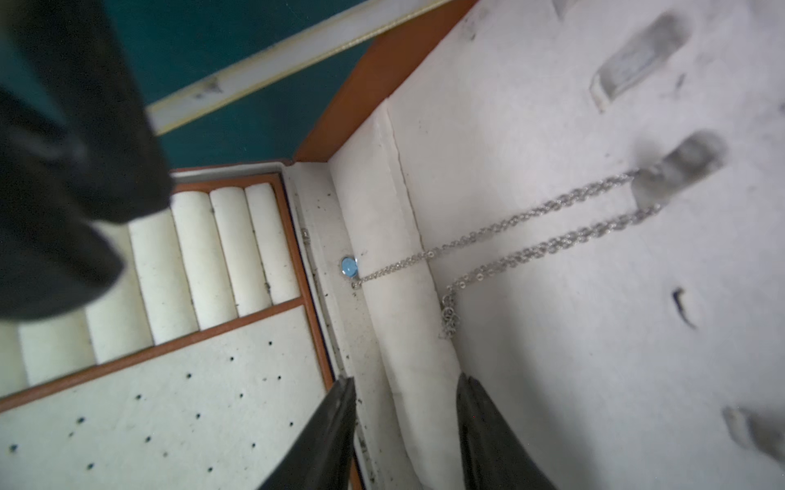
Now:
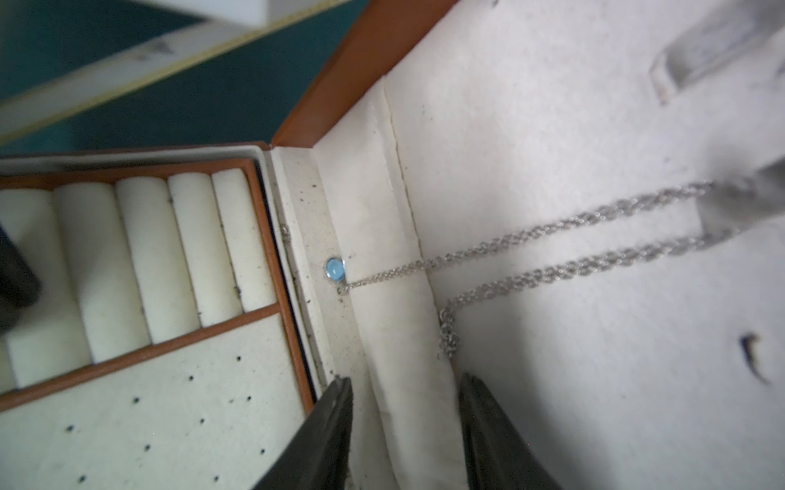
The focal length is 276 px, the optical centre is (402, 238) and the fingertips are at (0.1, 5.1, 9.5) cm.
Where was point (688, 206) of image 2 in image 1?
[625, 190]
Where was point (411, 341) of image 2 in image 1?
[417, 325]
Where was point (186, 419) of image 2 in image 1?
[228, 393]
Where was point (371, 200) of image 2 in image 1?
[378, 203]
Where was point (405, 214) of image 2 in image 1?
[408, 213]
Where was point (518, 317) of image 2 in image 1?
[504, 295]
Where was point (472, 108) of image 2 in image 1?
[458, 122]
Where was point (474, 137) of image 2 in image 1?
[462, 145]
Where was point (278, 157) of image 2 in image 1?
[298, 171]
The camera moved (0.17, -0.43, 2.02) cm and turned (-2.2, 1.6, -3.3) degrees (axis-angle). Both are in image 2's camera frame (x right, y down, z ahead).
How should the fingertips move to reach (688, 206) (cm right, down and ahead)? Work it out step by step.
Match in image 1: (625, 190)
Lens distortion: small
Without the rotation = (625, 190) rotated by (2.2, -1.6, 3.3) degrees = (617, 193)
Parallax in x = 617 - 688 = -71 px
Pixels from centre = 617 - 402 = 215 px
Depth = (focal length × move right - pixels from centre × move ahead) / parallax = (276 × 0.17 - 215 × 2.02) / (-71) = (46.92 - 434.3) / (-71) = -387.38 / (-71) = 5.5 cm
Right of the camera = (x - centre x) × depth / focal length = (688 - 402) × 5.5 / 276 = 5.7 cm
Down from the camera = (y - centre y) × depth / focal length = (206 - 238) × 5.5 / 276 = -0.6 cm
Offset = (right, down, depth) - fingertips = (5.7, -0.6, 5.5) - (0.1, 5.1, 9.5) = (5.6, -5.7, -4.0) cm
Is that point where the fingertips would close? no
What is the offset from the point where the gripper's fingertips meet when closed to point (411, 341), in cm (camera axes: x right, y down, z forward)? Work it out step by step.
Match in image 1: (417, 325)
Lens distortion: small
Without the rotation = (417, 325) rotated by (2.2, -1.6, 3.3) degrees = (404, 314)
Parallax in y = 314 - 341 = -27 px
Pixels from centre = 314 - 238 = 76 px
Depth = (focal length × move down - pixels from centre × move ahead) / parallax = (276 × (-0.43) - 76 × 2.02) / (-27) = (-118.68 - 153.52) / (-27) = -272.2 / (-27) = 10.1 cm
Right of the camera ≈ 0.4 cm
Down from the camera ≈ 3.5 cm
Offset = (right, down, depth) - fingertips = (0.4, 3.5, 10.1) - (0.1, 5.1, 9.5) = (0.3, -1.6, 0.6) cm
Is that point where the fingertips would close? maybe
